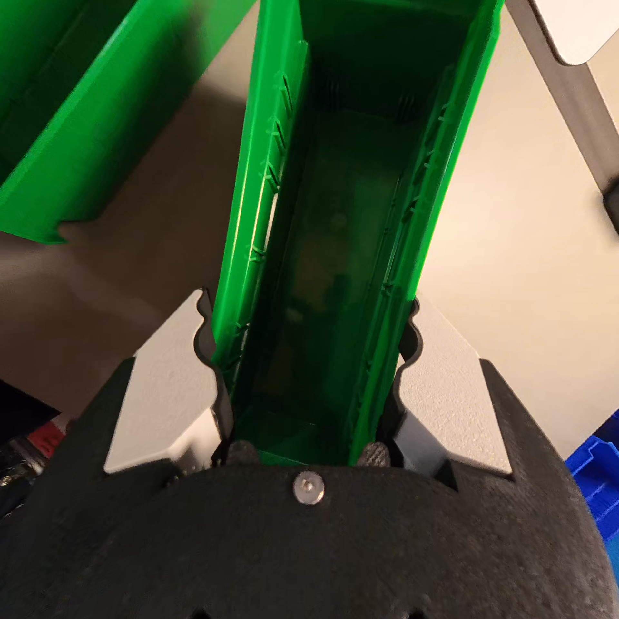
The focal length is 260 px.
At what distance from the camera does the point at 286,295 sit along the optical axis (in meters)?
0.212

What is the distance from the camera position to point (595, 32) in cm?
25.7

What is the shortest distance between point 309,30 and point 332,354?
0.683 feet

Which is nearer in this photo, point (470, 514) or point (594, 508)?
point (470, 514)

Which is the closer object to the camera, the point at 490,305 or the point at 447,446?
the point at 447,446

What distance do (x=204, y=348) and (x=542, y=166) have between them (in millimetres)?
388

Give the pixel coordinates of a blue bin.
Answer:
[589,469]

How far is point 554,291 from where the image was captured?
0.327m

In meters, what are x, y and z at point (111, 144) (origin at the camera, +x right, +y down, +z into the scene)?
(-0.128, -0.107, 0.168)

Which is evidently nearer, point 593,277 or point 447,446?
point 447,446

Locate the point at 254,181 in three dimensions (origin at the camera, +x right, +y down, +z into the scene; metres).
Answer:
(-0.028, -0.064, 0.131)

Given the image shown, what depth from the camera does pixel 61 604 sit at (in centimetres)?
3.8

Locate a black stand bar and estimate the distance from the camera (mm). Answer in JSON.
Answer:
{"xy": [569, 100], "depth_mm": 273}

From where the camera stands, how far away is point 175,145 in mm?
218

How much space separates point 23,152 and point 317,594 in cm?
31.8

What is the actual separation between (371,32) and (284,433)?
0.870 feet

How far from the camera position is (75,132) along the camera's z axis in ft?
0.447

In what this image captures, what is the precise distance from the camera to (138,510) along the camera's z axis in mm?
49

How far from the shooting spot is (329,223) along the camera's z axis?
205 millimetres
